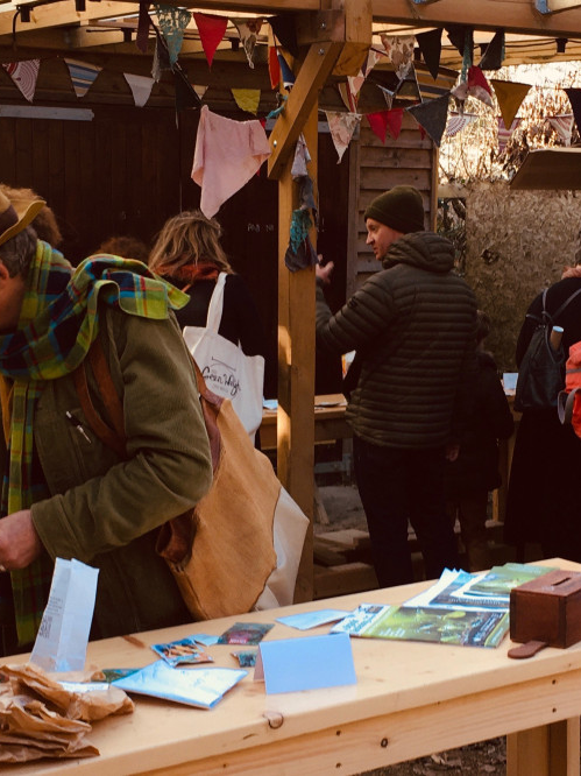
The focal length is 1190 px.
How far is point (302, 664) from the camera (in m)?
2.000
